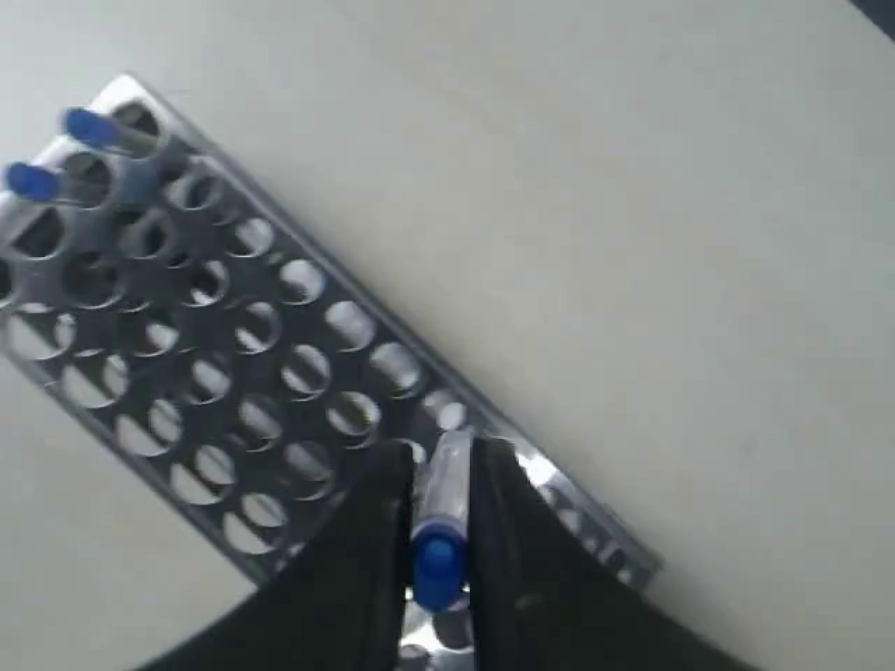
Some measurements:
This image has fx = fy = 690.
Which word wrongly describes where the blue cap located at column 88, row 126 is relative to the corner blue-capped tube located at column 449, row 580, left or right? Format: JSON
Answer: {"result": "right"}
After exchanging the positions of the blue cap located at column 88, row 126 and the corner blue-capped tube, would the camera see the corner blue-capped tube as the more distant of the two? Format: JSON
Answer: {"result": "yes"}
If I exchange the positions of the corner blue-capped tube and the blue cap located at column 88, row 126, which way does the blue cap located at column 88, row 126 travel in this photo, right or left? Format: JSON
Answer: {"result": "right"}
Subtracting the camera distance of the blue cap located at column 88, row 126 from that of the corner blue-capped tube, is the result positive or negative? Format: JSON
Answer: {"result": "negative"}
